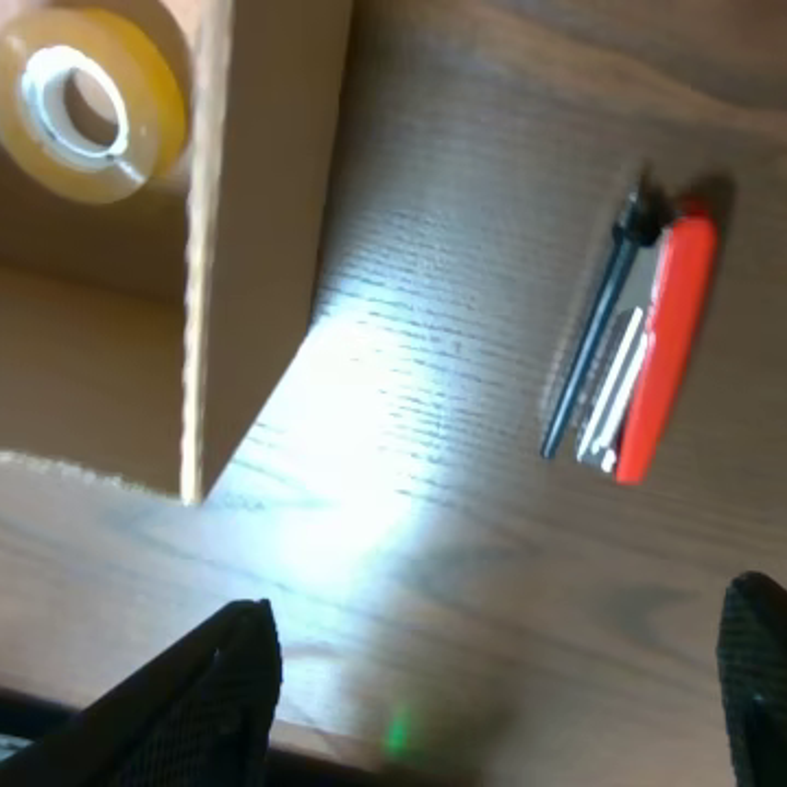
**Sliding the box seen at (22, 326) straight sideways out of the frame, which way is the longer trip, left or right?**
Right.

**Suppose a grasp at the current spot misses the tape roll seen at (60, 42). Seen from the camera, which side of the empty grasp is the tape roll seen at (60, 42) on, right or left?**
Left.

